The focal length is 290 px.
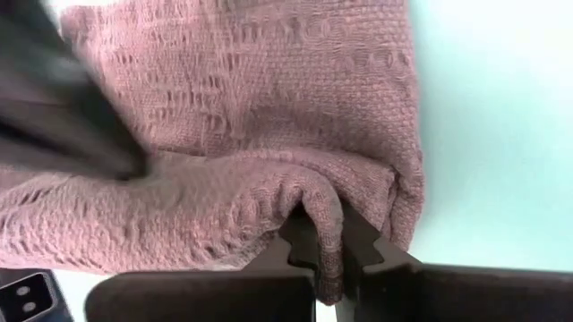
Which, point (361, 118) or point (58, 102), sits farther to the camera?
point (361, 118)

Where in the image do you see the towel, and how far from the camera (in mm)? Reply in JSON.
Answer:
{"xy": [269, 107], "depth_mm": 135}

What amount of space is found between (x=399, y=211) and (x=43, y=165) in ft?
0.43

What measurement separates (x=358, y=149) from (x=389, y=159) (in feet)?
0.04

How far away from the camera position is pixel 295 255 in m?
0.06

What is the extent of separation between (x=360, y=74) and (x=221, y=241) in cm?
8.4

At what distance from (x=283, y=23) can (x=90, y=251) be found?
0.13 meters

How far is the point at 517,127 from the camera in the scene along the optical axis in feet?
0.35

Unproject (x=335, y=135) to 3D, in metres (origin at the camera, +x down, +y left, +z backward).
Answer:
(-0.012, -0.021, -0.128)

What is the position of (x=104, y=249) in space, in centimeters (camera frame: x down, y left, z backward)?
(3.6, 7.6, -12.0)

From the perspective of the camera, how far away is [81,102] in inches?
3.41

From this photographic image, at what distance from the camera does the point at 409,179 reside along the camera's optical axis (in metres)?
0.12

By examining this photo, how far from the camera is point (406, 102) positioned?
0.11 m

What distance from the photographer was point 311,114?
129 millimetres

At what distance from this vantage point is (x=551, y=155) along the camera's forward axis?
0.10m

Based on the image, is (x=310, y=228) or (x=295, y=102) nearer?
(x=310, y=228)

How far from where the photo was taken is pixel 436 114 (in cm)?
12.1
